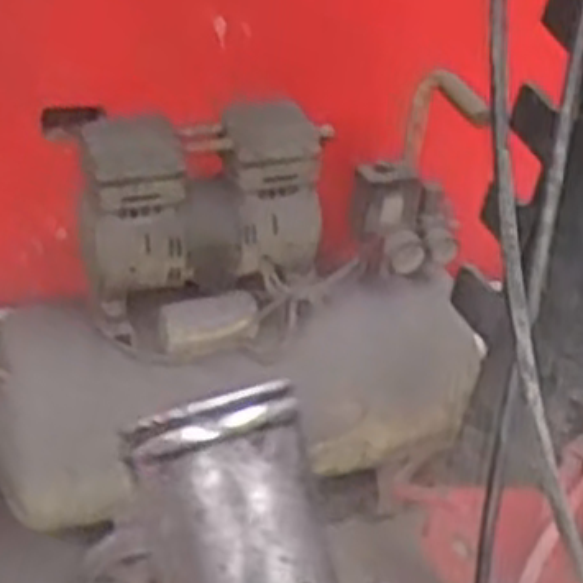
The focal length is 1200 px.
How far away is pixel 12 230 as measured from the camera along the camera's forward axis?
1.674 meters

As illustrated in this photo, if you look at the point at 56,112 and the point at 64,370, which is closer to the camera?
the point at 64,370

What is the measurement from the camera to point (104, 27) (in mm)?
1487

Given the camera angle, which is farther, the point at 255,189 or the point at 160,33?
the point at 160,33

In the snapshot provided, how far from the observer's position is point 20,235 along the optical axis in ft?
5.517

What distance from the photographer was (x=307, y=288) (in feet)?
4.779

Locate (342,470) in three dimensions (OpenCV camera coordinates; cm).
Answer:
(6.7, 22.7, 158.3)

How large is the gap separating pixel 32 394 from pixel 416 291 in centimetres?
47.1

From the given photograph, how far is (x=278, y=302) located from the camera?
1.431 meters

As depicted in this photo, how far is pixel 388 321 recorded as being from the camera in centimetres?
147.3

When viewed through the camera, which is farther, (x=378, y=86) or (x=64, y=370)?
(x=378, y=86)

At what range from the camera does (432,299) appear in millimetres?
1501

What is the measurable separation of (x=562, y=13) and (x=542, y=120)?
12.7 cm

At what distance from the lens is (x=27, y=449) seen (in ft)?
4.591

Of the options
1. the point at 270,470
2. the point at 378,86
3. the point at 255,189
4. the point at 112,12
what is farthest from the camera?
the point at 378,86

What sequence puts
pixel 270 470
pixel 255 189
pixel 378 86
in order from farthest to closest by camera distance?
pixel 378 86 > pixel 255 189 > pixel 270 470

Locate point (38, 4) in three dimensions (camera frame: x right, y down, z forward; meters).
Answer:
(-0.308, -0.349, 1.447)

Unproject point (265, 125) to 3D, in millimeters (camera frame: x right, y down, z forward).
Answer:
(-29, -181, 1305)

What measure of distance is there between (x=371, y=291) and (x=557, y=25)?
1.619 feet

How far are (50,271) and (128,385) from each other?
397mm

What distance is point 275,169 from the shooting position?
4.353 ft

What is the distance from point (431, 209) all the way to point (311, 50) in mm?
299

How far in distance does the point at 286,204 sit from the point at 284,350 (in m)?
0.191
